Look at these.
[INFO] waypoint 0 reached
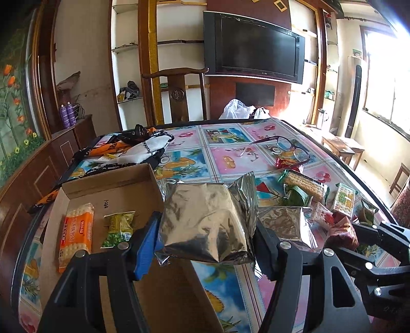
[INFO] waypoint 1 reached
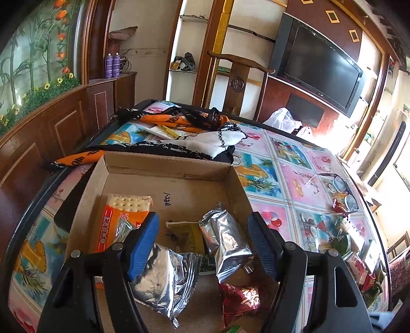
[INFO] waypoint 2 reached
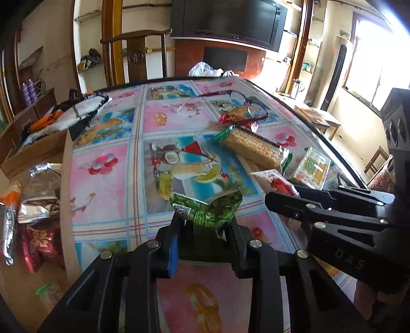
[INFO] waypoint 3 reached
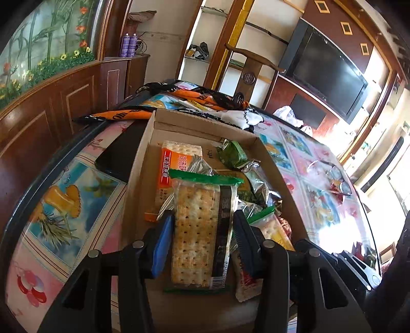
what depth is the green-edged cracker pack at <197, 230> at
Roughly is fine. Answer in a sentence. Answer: I'd say 102 mm.
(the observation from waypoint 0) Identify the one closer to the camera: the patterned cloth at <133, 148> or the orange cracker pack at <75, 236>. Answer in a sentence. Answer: The closer one is the orange cracker pack.
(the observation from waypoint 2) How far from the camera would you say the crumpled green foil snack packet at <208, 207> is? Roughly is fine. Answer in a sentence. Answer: It's roughly 106 mm from the lens.
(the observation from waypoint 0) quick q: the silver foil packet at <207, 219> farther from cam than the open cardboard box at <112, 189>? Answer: No
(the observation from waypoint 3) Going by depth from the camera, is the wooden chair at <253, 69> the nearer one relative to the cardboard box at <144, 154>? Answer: No
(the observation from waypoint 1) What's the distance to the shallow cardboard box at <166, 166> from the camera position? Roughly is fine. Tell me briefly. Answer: Close to 233 mm.
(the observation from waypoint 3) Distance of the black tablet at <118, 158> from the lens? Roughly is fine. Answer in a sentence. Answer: It's about 196 mm away.
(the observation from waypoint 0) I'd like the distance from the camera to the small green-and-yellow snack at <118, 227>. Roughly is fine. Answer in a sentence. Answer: It's roughly 178 mm from the lens.
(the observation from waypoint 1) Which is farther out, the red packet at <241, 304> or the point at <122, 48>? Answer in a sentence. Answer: That would be the point at <122, 48>.
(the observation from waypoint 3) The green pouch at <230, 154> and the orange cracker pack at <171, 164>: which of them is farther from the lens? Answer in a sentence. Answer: The green pouch lies farther out.
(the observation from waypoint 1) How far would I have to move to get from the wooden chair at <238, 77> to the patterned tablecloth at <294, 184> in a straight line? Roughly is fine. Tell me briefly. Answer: Somewhere around 862 mm.
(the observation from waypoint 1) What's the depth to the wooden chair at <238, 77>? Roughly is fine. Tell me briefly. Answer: Looks like 876 mm.
